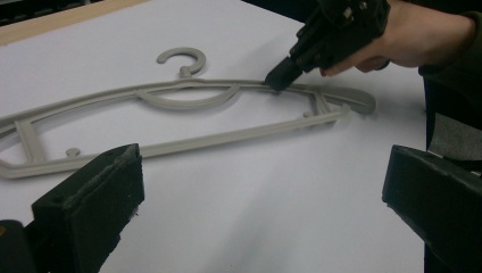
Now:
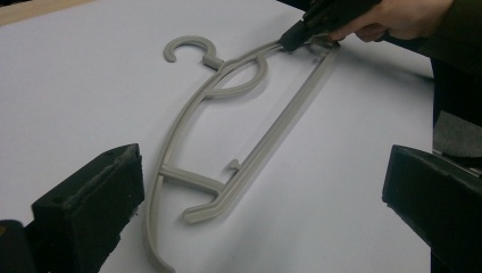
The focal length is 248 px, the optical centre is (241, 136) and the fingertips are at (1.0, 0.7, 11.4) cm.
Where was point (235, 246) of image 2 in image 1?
[230, 248]
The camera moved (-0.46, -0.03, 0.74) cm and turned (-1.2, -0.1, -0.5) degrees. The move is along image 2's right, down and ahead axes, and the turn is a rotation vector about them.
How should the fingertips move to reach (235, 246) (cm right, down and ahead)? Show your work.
In image 1: (230, 248)
Lens distortion: small
With the camera's turn undone = (230, 248) rotated by (1.2, 0.1, 0.5) degrees = (230, 242)
Disparity in x = 230 - 235 = -5 px, too small to triangulate
Depth ≈ 17.6 cm
Right of the camera = (x - centre x) * depth / focal length = (235 - 241) * 17.6 / 248 = -0.4 cm
Down from the camera = (y - centre y) * depth / focal length = (246 - 136) * 17.6 / 248 = 7.8 cm
From the fingertips = (right, down, depth) - fingertips = (-0.4, 7.8, 17.6) - (1.0, 0.7, 11.4) = (-1.4, 7.1, 6.2) cm
If I closed now, would that point be between the fingertips? no
